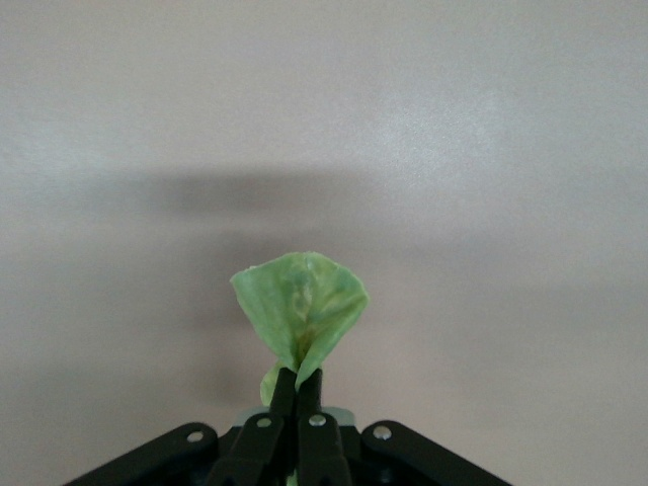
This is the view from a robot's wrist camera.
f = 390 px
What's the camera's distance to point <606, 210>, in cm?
27.8
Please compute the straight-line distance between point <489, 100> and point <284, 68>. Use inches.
5.6
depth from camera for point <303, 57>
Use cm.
26.6
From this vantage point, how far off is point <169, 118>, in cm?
27.7
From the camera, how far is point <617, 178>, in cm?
27.4
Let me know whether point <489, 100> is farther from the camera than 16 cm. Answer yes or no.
yes
